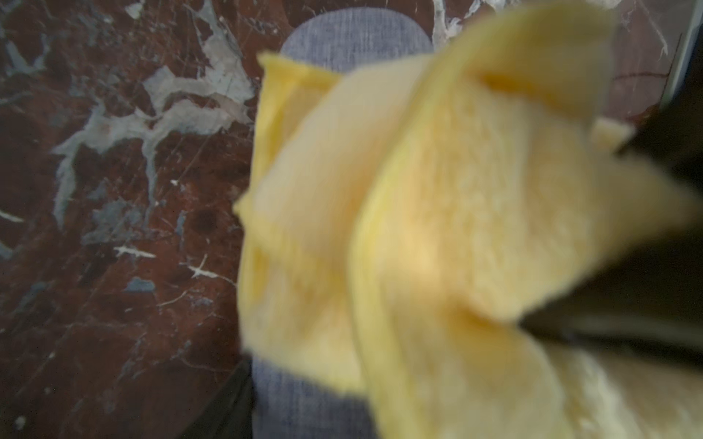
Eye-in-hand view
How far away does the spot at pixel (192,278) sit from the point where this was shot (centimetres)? around 9.6 cm
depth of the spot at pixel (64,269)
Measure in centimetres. around 8.4 cm
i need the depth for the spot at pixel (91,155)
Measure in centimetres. around 8.8 cm
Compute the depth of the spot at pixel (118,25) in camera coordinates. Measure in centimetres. around 9.2 cm
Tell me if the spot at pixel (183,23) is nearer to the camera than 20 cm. yes
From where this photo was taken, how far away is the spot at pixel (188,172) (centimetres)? around 9.7 cm
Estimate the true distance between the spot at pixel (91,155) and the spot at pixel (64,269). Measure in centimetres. around 3.8 cm
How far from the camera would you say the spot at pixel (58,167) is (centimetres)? around 8.5 cm
